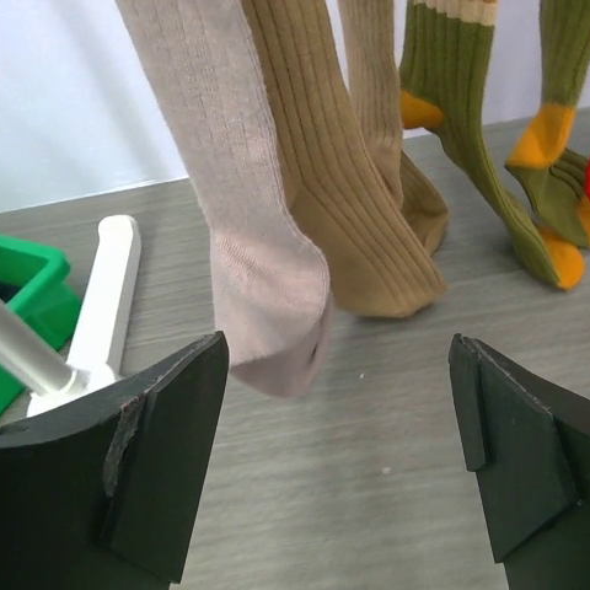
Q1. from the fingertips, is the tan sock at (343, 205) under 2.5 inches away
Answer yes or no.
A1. no

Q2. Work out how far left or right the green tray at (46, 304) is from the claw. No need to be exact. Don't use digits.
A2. left by eight inches

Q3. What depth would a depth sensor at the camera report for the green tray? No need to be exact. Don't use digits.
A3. thirteen inches

